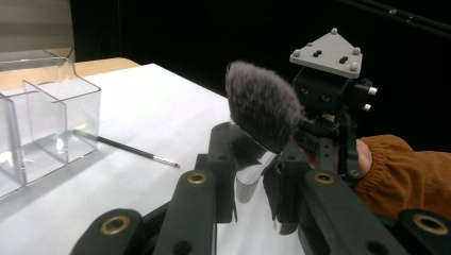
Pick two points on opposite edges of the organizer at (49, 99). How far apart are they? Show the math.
Physical span ≈ 12.1 cm
Edge pixels: (50, 57), (50, 172)
Span in pixels = 172 - 57 = 115 px
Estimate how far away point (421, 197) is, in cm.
25.4
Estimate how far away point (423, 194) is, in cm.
25.8
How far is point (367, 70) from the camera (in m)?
0.839
